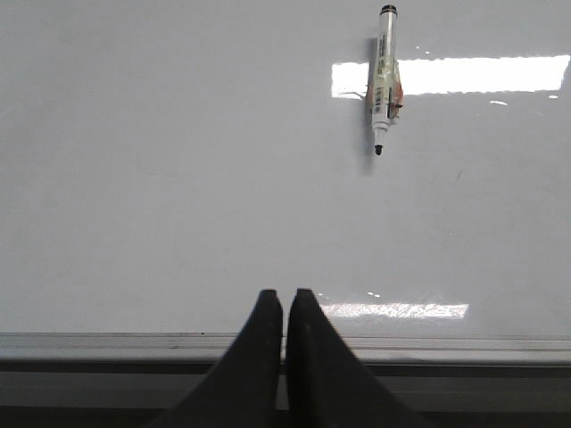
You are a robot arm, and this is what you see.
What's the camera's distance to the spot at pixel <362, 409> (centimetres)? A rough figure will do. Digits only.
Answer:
7
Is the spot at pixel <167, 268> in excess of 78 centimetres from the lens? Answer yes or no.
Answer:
No.
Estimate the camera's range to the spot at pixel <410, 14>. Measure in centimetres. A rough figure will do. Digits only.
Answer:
41
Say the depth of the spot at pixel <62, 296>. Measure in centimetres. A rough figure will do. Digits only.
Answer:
33
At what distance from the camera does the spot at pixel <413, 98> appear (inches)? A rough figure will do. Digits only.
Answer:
15
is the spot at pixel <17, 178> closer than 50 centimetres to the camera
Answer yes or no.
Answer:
Yes.
